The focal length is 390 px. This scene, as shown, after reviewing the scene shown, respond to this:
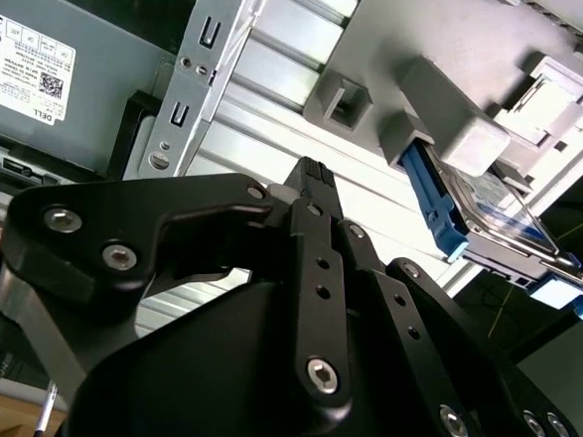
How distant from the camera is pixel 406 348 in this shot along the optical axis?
0.259 feet

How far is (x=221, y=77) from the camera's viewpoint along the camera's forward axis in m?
0.32

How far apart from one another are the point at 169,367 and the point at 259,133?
31.5 cm

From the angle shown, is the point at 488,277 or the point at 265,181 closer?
the point at 265,181

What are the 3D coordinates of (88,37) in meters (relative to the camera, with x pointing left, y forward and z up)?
(0.088, 0.167, 0.079)

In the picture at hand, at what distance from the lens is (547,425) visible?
8.2cm

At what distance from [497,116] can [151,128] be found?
282 millimetres

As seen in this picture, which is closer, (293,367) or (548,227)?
(293,367)

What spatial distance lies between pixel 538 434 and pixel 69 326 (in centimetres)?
9.1

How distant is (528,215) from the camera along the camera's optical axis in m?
0.30

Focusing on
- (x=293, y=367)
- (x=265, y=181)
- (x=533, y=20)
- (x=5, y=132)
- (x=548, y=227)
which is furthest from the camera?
(x=548, y=227)

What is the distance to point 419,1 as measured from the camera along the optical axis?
0.29m

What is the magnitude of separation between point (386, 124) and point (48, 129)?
261 mm

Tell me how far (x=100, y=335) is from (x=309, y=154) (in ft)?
1.04

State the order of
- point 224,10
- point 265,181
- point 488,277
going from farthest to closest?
point 488,277
point 265,181
point 224,10

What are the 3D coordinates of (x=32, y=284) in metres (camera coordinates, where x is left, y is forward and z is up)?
(0.046, 0.069, -0.012)

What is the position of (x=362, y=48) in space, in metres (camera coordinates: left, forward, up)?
(-0.056, 0.311, 0.136)

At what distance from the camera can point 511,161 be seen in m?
0.36

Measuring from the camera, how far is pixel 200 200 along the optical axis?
9.9 centimetres

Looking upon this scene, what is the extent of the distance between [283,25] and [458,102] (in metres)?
0.16

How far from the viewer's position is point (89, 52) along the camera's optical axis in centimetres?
17.1

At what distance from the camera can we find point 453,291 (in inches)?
18.49

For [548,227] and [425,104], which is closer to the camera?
[425,104]
